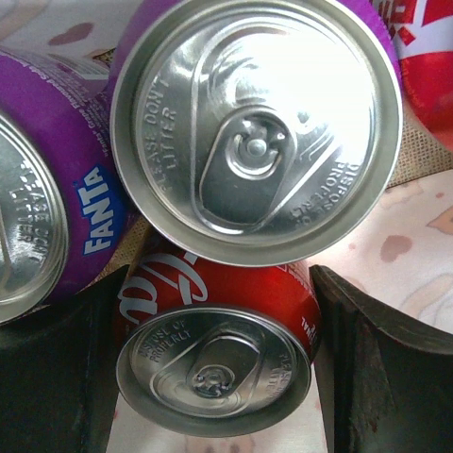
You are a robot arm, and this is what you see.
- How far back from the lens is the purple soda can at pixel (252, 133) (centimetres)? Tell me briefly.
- Approximately 6.8cm.
